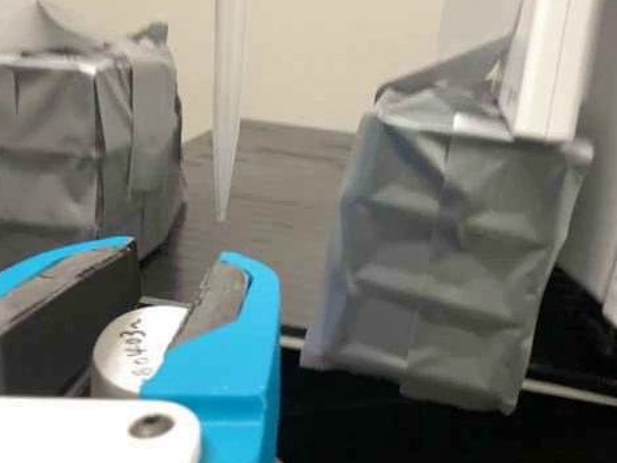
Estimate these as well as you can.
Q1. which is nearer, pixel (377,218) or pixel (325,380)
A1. pixel (377,218)

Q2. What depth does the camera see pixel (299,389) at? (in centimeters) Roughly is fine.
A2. 30

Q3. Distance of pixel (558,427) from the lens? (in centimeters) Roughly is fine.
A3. 28

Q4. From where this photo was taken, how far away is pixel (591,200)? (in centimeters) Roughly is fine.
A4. 25

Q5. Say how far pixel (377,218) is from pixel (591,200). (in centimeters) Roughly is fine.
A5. 10

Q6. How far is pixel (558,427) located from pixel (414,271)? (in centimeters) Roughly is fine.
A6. 13

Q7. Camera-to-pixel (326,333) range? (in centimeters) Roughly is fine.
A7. 25

